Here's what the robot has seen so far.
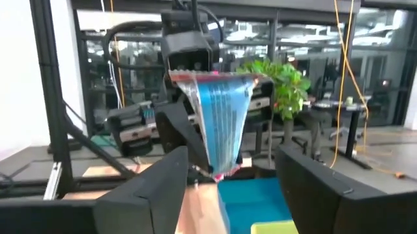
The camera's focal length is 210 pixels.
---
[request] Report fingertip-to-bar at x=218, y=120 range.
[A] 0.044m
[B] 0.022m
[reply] B
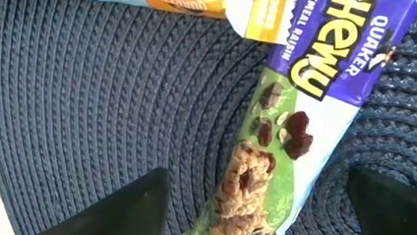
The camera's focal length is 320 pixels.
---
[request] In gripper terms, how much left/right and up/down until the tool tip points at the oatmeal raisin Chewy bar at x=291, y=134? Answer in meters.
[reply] right by 0.007m, up by 0.020m
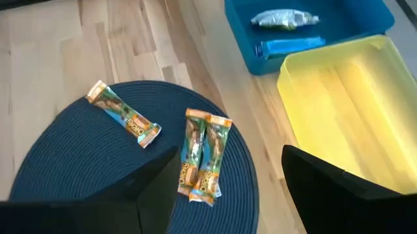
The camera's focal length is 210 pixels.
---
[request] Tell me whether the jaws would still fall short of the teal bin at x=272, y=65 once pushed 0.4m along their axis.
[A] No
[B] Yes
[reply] A
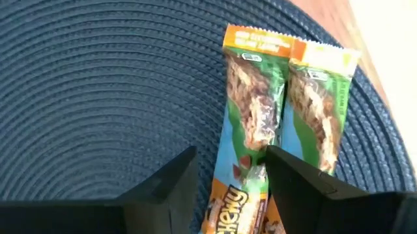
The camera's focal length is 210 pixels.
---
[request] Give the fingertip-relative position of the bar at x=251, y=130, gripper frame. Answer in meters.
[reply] right by 0.009m, up by 0.012m, forward by 0.000m
